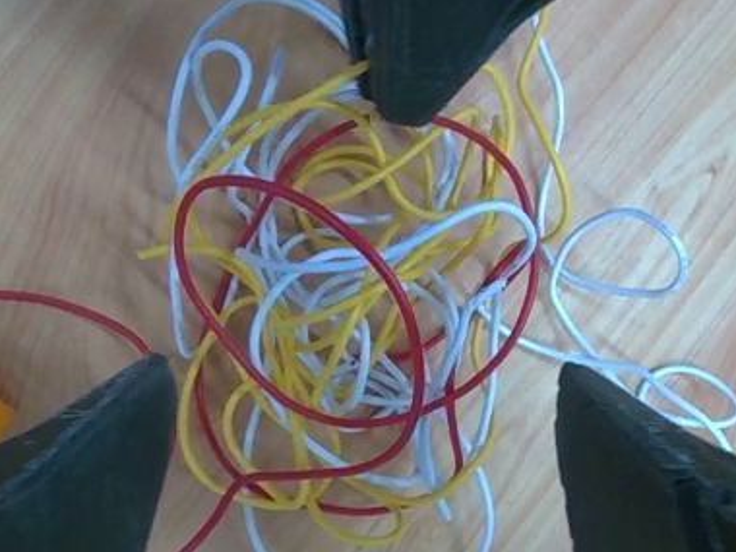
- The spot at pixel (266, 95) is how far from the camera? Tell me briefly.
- The spot at pixel (266, 95) is at a depth of 7.7 in.
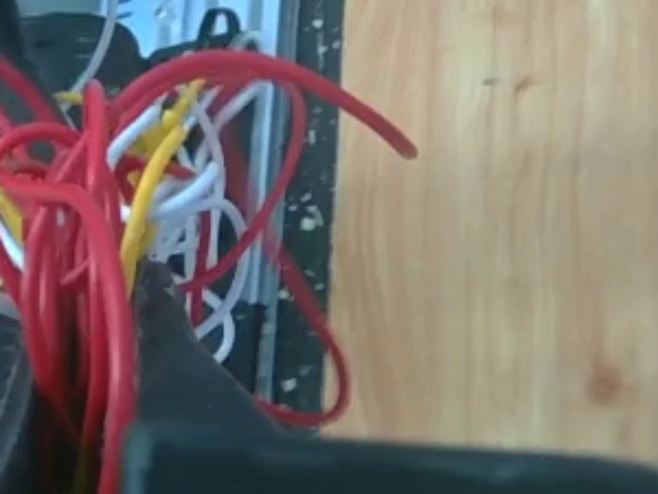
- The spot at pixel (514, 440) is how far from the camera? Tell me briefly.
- The spot at pixel (514, 440) is at a depth of 15.5 in.
